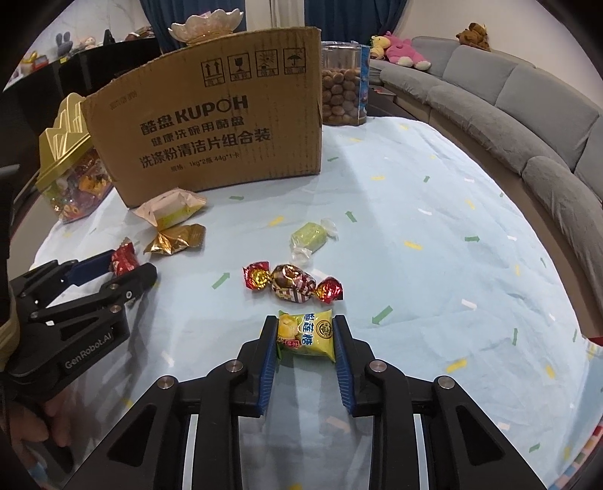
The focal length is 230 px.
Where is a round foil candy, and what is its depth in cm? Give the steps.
Location: (329, 290)
Opposite edges: (315, 294), (342, 286)
Size in pixels = √((342 − 315)² + (294 − 286)²) = 28 px
Physical size ≈ 1.7 cm
Distance = focal length × physical size ÷ size in pixels = 230 × 1.7 ÷ 28 = 14.0 cm
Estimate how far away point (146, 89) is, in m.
0.119
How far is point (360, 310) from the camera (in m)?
0.139
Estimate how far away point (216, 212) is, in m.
0.201
